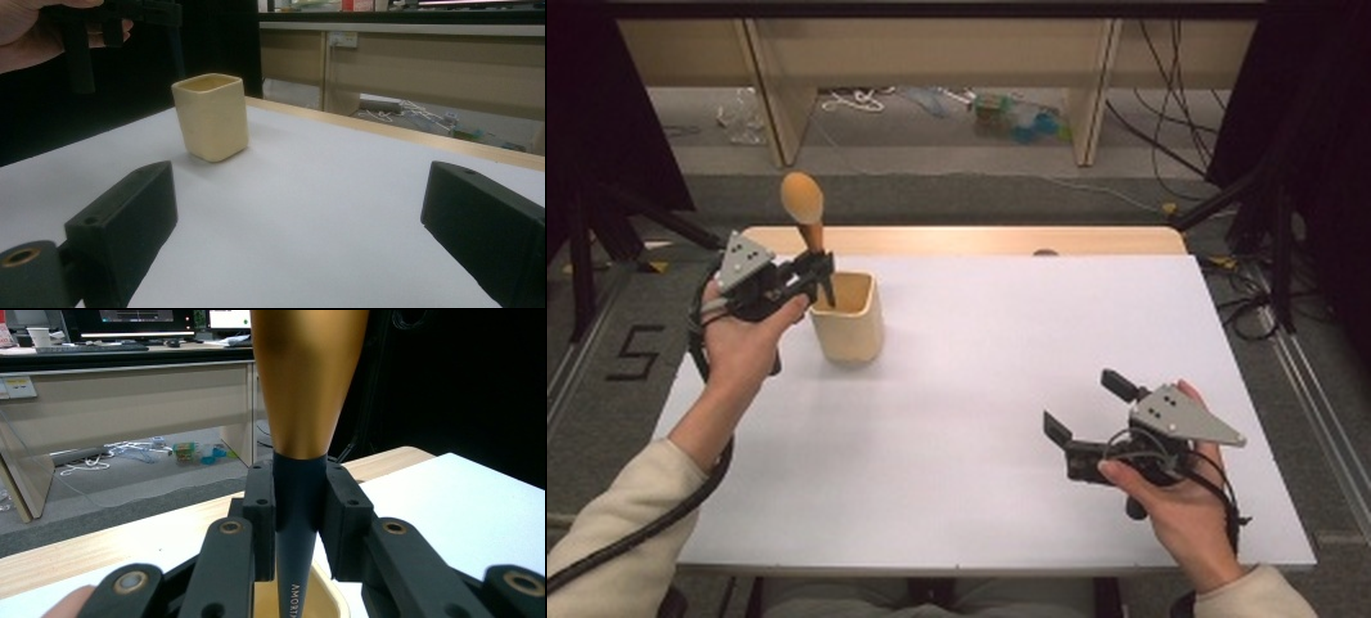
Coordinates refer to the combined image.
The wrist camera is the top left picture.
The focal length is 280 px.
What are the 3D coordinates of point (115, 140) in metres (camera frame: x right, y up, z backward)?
(-0.278, 0.024, -0.493)

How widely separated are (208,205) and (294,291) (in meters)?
0.146

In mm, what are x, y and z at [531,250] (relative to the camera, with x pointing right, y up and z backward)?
(59, -22, -64)

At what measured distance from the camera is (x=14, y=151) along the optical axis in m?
0.645

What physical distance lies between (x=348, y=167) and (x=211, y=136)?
19.4cm

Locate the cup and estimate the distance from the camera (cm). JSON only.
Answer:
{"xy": [211, 115], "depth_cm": 37.0}

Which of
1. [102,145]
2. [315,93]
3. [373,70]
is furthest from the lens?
[315,93]

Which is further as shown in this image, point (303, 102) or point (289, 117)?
point (303, 102)

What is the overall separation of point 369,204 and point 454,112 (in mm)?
2205

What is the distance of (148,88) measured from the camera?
916 millimetres

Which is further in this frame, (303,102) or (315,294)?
(303,102)

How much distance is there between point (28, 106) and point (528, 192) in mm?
946

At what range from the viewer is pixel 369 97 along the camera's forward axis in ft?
7.716

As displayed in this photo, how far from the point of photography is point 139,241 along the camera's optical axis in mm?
73

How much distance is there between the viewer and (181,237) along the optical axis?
0.286m

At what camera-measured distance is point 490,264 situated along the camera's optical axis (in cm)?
7.3

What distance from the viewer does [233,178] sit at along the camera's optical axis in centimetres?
37.5

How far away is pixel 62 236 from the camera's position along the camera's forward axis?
0.294 metres
